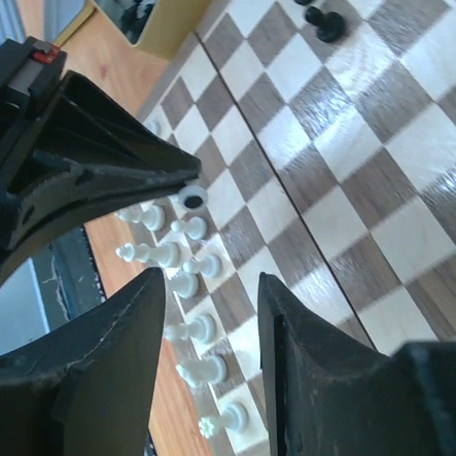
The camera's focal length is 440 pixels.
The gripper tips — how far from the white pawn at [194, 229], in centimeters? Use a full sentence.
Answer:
Right now, the white pawn at [194, 229] is 15.5 cm from the gripper tips.
